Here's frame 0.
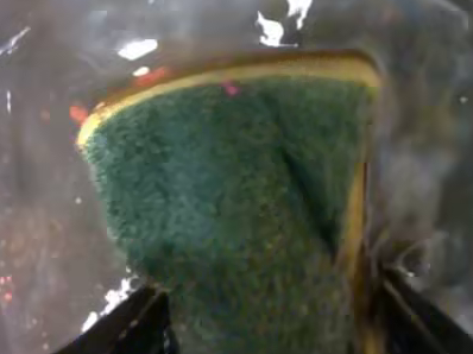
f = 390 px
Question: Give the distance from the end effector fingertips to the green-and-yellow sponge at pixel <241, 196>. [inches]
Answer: Roughly 1.2 in

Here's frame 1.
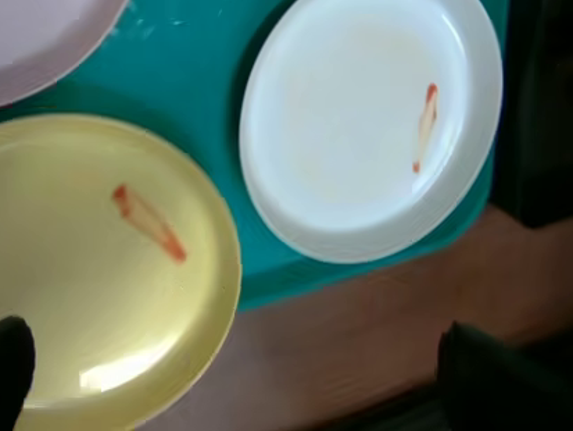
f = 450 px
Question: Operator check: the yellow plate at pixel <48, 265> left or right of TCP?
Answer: Left

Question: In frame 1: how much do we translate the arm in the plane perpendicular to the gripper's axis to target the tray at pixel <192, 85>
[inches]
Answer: Left: 1.0 in, then up: 0.3 in

